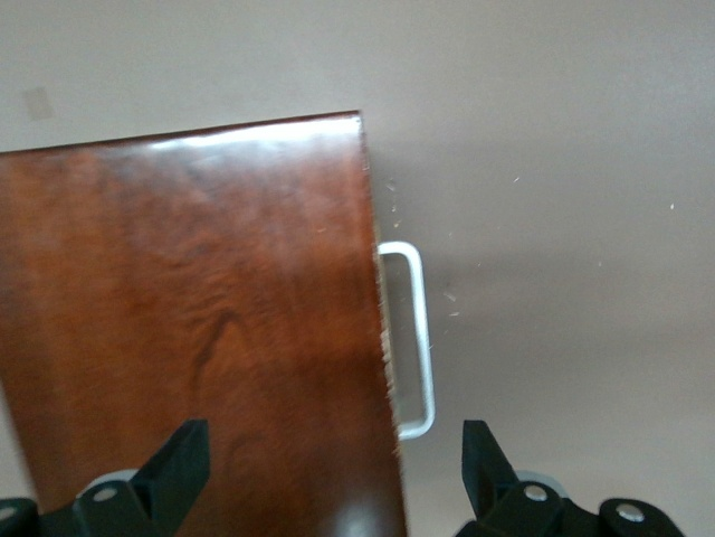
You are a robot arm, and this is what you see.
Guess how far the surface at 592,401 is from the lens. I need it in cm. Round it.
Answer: 54cm
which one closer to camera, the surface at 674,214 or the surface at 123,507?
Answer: the surface at 123,507
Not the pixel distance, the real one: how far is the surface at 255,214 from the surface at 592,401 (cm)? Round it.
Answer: 49cm
